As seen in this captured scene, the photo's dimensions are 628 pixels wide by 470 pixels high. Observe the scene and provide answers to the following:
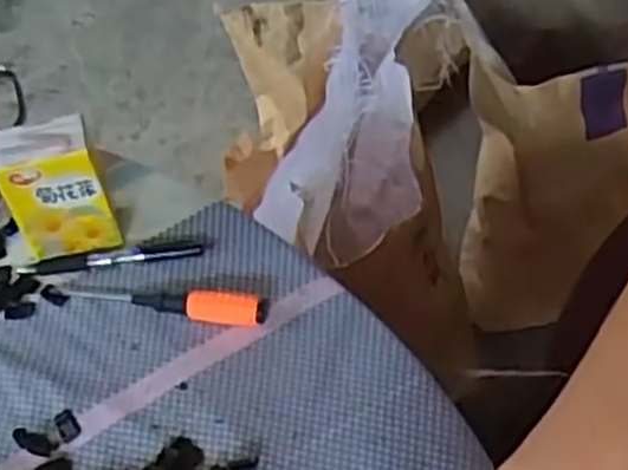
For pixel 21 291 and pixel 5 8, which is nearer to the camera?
pixel 21 291

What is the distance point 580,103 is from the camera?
1.025m

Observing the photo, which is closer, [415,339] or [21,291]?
[21,291]

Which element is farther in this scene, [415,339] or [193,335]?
[415,339]

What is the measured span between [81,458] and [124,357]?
0.252 ft

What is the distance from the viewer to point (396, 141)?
1083mm

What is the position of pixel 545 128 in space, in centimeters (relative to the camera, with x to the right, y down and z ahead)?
(27.3, -12.6, 104.6)

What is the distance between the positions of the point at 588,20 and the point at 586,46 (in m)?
0.049

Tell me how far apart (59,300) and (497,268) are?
0.969 m

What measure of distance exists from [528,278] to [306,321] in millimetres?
930

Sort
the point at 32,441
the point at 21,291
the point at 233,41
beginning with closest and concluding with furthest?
the point at 32,441, the point at 21,291, the point at 233,41

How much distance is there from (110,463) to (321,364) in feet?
0.502

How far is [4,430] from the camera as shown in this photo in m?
0.594

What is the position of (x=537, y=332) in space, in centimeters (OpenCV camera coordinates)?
(38.1, 16.6, 151.3)

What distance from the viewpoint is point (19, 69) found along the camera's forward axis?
211.9 cm

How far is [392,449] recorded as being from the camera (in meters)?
0.572

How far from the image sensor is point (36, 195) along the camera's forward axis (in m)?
0.626

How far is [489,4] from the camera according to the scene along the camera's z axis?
1.293 metres

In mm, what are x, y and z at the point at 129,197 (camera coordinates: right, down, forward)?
(-148, -30, 715)

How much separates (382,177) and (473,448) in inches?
25.20

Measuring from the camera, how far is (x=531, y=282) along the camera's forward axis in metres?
1.493

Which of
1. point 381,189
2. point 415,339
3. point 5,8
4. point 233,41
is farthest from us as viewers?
point 5,8

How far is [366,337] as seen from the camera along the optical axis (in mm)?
621
